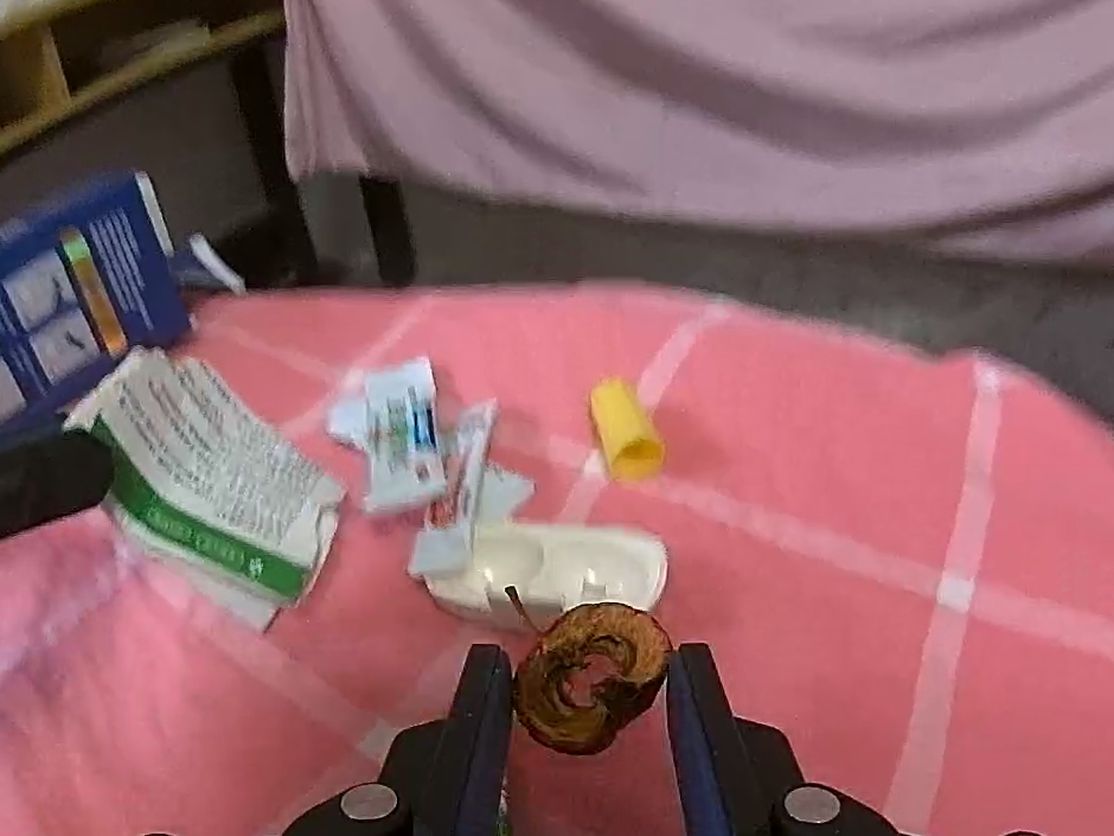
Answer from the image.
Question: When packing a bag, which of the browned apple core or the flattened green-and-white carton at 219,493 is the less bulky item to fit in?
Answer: the browned apple core

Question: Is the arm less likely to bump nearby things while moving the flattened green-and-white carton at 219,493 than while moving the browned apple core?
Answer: no

